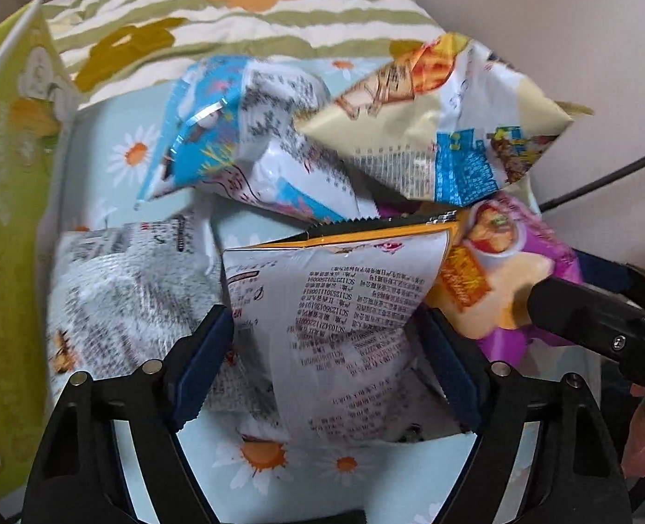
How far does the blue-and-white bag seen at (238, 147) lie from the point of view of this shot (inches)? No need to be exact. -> About 5 inches from the camera.
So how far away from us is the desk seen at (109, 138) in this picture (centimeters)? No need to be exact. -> Estimated at 17 centimeters.
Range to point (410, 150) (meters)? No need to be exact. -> Its depth is about 0.11 meters.
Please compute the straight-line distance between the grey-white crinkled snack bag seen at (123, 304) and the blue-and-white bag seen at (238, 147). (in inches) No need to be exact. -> They're about 3 inches apart.
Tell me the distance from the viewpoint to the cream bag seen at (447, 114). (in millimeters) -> Roughly 104 millimeters.
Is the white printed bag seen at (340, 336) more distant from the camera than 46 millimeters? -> Yes
